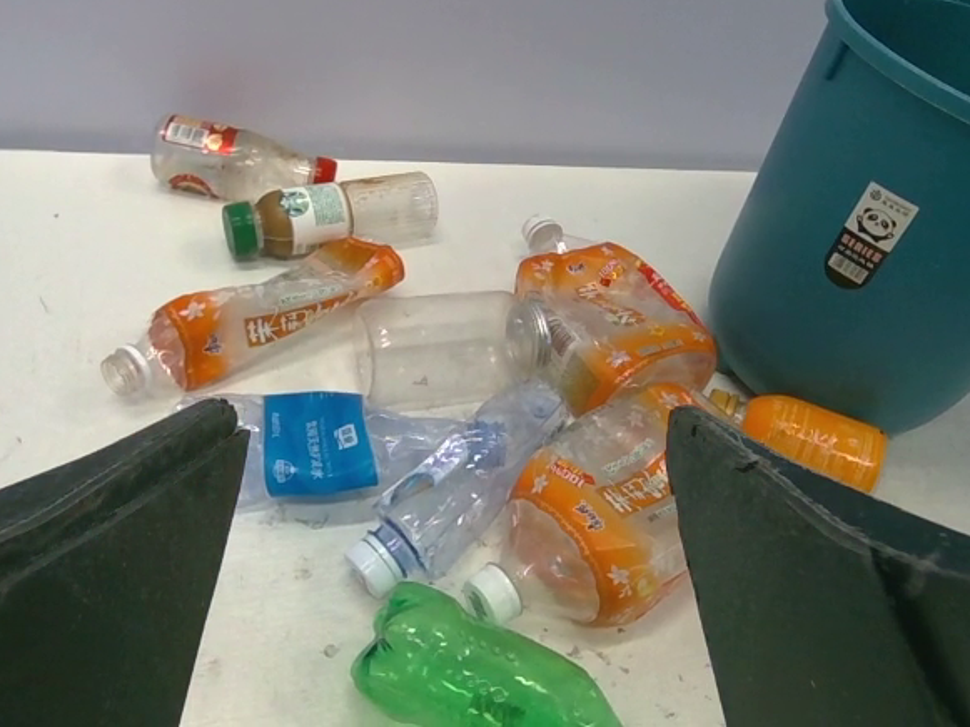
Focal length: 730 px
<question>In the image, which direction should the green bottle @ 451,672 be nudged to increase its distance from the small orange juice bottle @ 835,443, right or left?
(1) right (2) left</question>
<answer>(2)</answer>
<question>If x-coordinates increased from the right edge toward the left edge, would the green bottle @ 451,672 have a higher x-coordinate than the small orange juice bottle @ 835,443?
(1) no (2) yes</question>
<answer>(2)</answer>
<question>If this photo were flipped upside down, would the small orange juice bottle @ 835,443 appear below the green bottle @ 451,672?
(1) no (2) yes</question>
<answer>(2)</answer>
